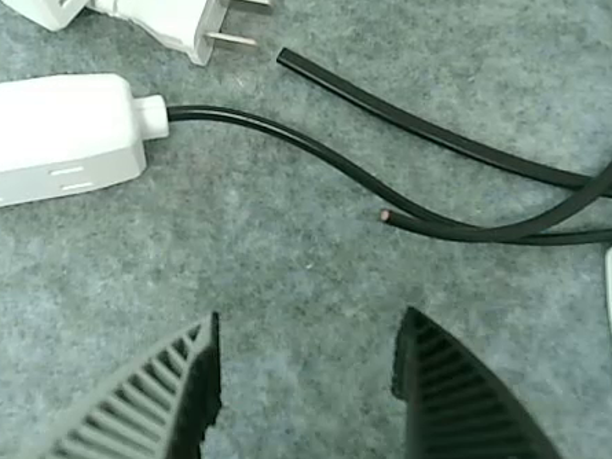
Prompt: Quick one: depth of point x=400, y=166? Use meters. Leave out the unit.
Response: 0.174

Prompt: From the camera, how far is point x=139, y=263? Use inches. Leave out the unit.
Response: 6.4

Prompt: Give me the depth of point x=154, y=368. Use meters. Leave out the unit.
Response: 0.107

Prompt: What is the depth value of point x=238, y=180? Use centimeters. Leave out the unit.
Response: 17.0

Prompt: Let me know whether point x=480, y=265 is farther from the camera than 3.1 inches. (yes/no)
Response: yes

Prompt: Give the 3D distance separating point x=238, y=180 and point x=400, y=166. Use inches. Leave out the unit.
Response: 1.8

